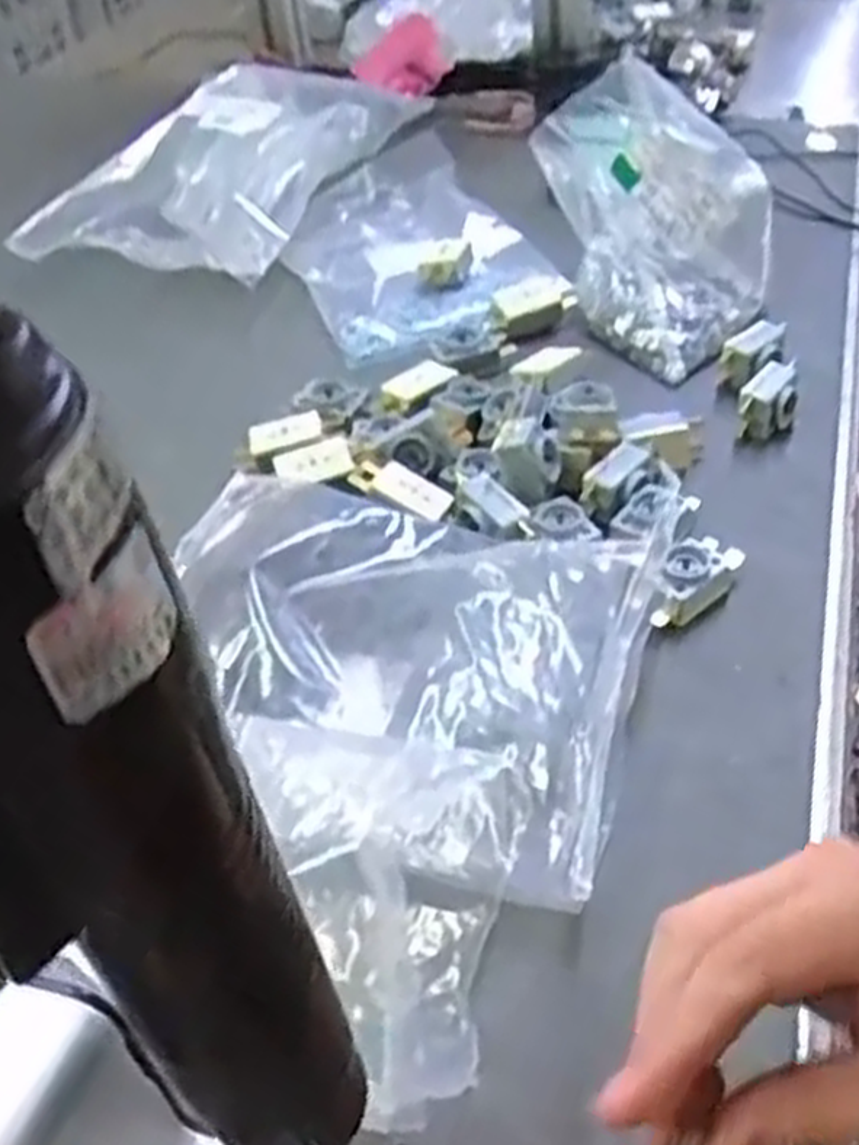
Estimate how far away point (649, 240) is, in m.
0.615
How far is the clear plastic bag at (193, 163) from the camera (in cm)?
78.2
